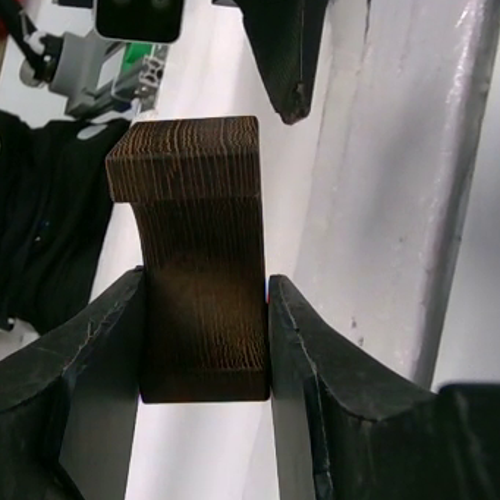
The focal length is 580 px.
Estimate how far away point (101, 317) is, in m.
0.109
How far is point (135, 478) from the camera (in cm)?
55.7
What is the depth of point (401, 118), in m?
0.323
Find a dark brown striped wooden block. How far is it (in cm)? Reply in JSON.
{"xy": [191, 197], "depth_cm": 12.6}
